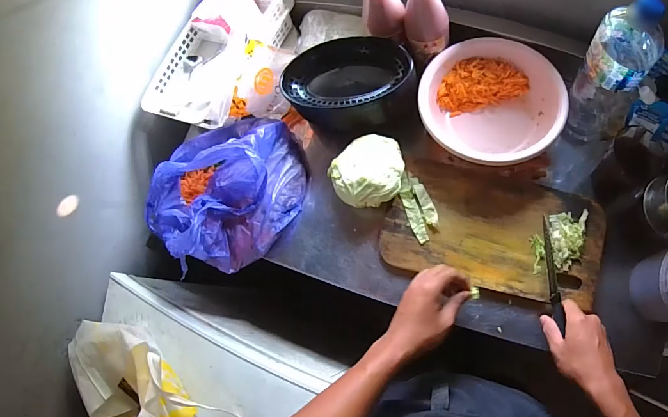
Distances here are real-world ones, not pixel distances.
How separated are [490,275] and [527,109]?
296 millimetres

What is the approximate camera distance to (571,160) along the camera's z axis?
0.713 meters

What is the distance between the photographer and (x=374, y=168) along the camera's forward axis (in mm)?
582

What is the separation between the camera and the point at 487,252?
55.4cm

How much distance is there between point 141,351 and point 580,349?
627 mm

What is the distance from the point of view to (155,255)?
877 mm

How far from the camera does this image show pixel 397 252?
59.9 cm

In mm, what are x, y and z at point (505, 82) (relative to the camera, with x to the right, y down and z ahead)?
(275, -218, 590)

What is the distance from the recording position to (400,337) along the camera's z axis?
468 mm

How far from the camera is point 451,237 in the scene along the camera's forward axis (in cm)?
57.7

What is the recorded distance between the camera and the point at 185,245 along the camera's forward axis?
58.1 centimetres

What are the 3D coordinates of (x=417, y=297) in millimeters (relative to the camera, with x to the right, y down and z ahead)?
(106, 115, 491)

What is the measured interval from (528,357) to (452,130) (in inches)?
22.66

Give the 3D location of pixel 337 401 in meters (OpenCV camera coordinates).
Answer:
(-0.006, 0.218, 0.412)

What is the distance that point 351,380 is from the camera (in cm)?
44.1

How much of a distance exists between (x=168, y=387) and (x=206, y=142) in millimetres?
412

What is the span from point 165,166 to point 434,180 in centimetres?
45.8
